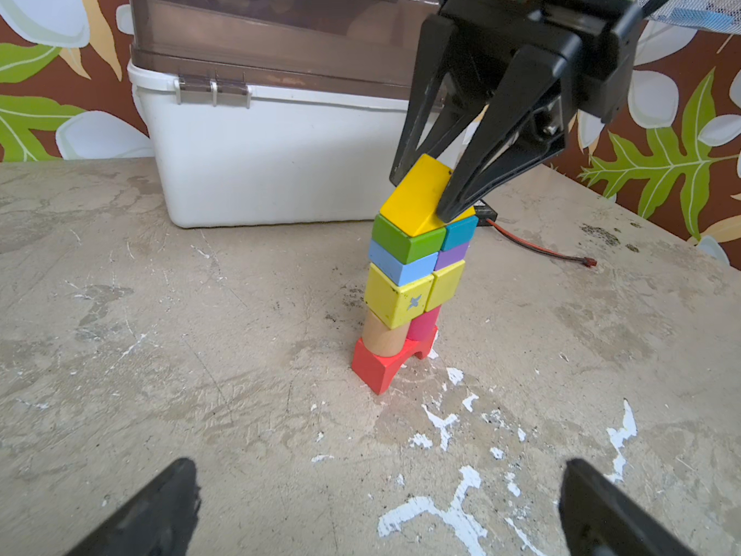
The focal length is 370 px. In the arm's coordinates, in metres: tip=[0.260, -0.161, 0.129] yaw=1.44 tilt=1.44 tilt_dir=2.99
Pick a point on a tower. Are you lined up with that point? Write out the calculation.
Tower: pixel (410, 284)
Spot straight below the gripper: below the image
Gap right in the image: about 0.026 m
Gap up in the image: about 0.126 m
Image right, in the arm's axes = (cos(yaw), sin(yaw)) = (cos(1.44), sin(1.44)) = (0.130, 0.991)
Image up, in the arm's axes = (-sin(yaw), cos(yaw)) = (-0.991, 0.130)
Move = gap right * image right + gap up * image up = 0.026 * (0.130, 0.991) + 0.126 * (-0.991, 0.130) = (-0.121, 0.042) m
Target = tip + move = (0.260, -0.161) + (-0.121, 0.042) = (0.139, -0.119) m
Distance to move = sqrt((-0.121)^2 + 0.042^2) = 0.128 m
Lined up (within 0.02 m)? 0.128 >= 0.02, so no
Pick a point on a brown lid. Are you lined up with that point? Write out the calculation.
Brown lid: pixel (283, 30)
Spot straight below the gripper: below the image
Gap right in the image: about -0.086 m
Gap up in the image: about 0.301 m
Image right, in the arm's axes = (cos(yaw), sin(yaw)) = (cos(1.44), sin(1.44)) = (0.130, 0.991)
Image up, in the arm's axes = (-sin(yaw), cos(yaw)) = (-0.991, 0.130)
Move = gap right * image right + gap up * image up = -0.086 * (0.130, 0.991) + 0.301 * (-0.991, 0.130) = (-0.309, -0.046) m
Target = tip + move = (0.260, -0.161) + (-0.309, -0.046) = (-0.049, -0.207) m
Distance to move = sqrt((-0.309)^2 + (-0.046)^2) = 0.312 m
Lined up (within 0.02 m)? 0.312 >= 0.02, so no
